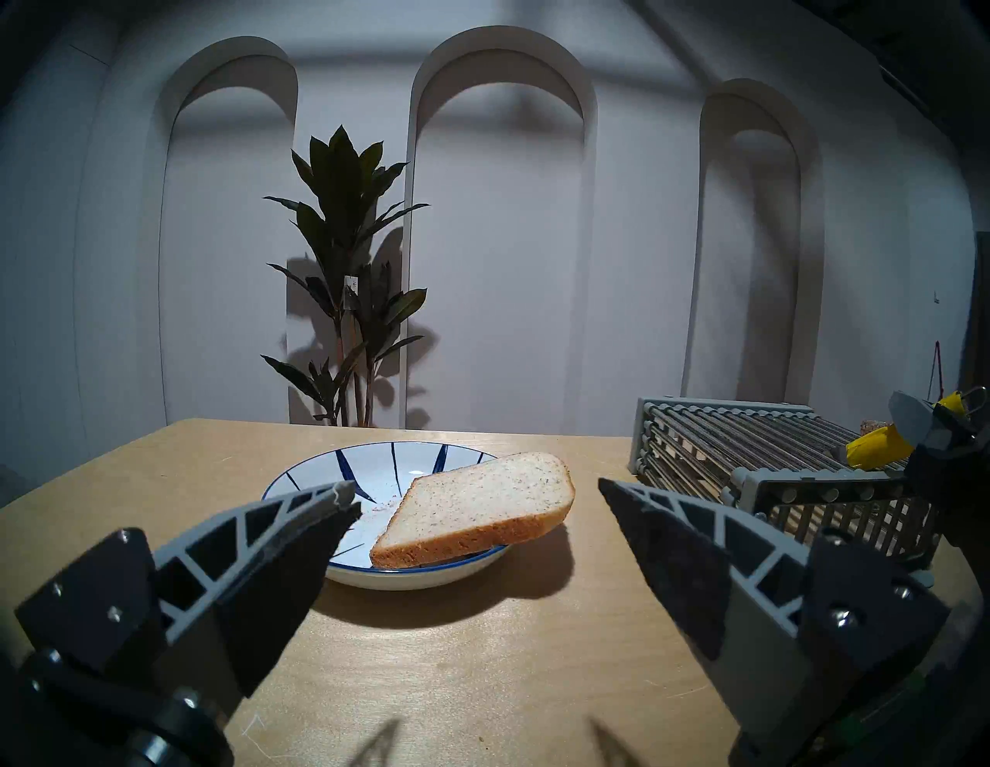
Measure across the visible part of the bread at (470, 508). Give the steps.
Real size ≈ 13.2 cm
Opposite edges: (385, 529), (572, 485)
Size in the image = sqrt((572 - 385)^2 + (529 - 485)^2) = 192 px
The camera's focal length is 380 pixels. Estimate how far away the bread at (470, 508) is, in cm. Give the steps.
Depth = focal length * real size / size in the image = 380 * 13.2 / 192 = 26.1 cm
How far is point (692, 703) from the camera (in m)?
0.15
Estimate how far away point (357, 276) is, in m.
1.41
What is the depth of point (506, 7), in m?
1.37
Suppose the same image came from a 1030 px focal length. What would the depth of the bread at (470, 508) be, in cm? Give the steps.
Depth = focal length * real size / size in the image = 1030 * 13.2 / 192 = 70.8 cm
